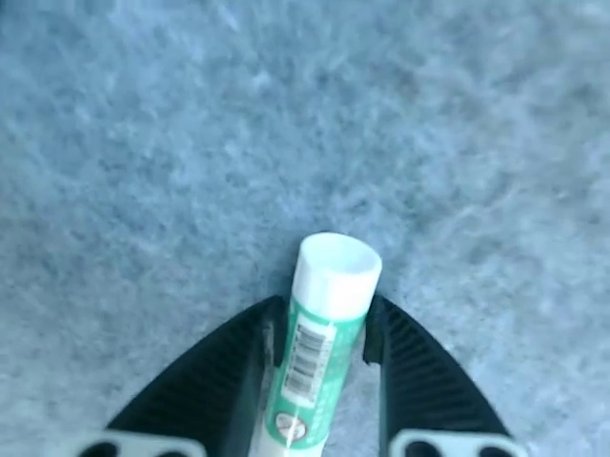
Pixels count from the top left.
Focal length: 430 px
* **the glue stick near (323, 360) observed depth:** 10.7 cm
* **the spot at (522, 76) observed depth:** 8.8 cm
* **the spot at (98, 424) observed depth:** 14.5 cm
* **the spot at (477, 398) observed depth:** 8.6 cm
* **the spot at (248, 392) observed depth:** 9.3 cm
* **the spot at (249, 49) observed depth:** 8.7 cm
